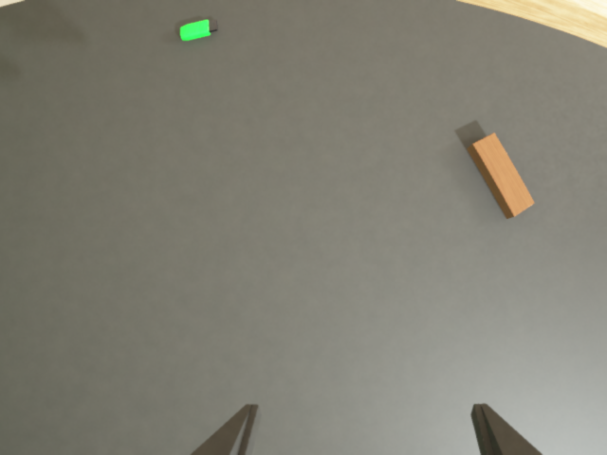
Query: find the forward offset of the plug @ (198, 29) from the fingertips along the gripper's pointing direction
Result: 0.294 metres
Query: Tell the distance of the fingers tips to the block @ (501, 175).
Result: 0.283 metres
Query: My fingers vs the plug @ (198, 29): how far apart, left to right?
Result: Left by 0.167 metres
